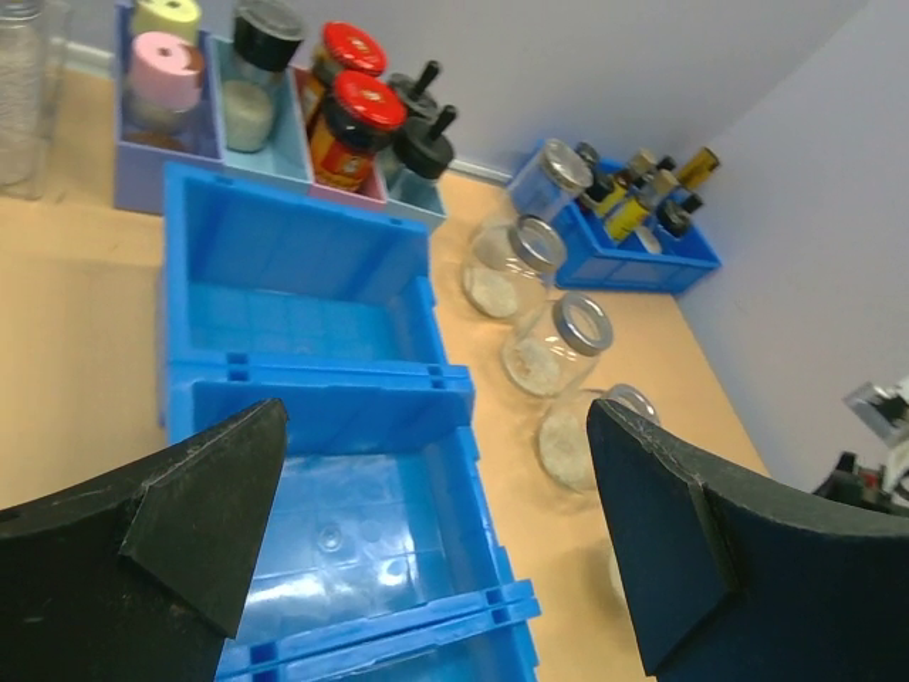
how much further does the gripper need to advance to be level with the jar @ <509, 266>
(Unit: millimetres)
352 millimetres
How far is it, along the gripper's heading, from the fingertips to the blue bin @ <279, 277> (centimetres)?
26.2 centimetres
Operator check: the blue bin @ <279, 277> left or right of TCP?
left
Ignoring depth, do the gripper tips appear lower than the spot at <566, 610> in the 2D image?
no
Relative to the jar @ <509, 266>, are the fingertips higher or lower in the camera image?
lower
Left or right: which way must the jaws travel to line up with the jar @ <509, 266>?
right
